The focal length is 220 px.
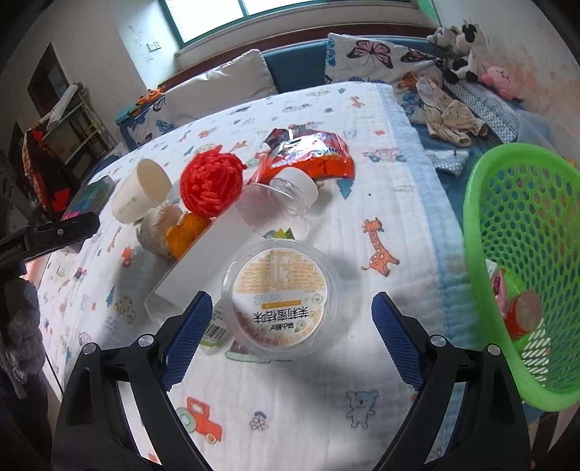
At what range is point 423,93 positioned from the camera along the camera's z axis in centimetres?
68.4

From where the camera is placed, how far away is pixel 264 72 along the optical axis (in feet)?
2.92

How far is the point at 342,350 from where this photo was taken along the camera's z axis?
0.416 feet

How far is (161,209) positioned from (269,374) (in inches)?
6.47

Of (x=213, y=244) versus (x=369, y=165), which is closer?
(x=213, y=244)

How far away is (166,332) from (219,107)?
114.3 centimetres

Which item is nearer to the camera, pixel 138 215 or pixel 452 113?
pixel 138 215

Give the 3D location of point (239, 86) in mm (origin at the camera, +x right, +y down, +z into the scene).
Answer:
(-253, -717, 897)

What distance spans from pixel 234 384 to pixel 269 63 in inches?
49.17

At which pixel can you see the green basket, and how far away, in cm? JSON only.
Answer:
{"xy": [482, 236], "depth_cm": 11.7}

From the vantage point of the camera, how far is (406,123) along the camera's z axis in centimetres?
25.5

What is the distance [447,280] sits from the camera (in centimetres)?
12.9

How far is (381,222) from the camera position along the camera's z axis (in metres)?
0.17

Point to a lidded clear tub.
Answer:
(279, 294)

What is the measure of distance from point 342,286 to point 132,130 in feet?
5.44

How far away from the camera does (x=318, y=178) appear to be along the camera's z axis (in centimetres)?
22.6

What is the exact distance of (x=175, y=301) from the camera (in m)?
0.15

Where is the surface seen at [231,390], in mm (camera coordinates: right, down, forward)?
(-42, 110, 125)
